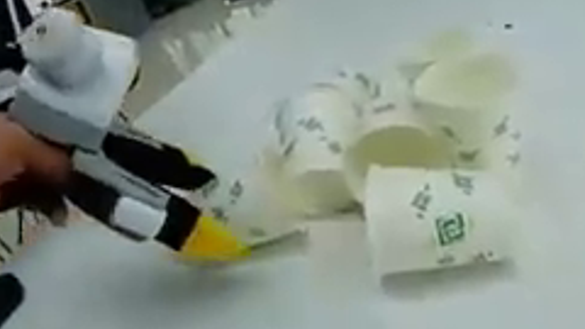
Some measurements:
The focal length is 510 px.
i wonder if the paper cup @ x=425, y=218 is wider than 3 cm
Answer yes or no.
yes
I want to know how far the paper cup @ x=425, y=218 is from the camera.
28.1 cm
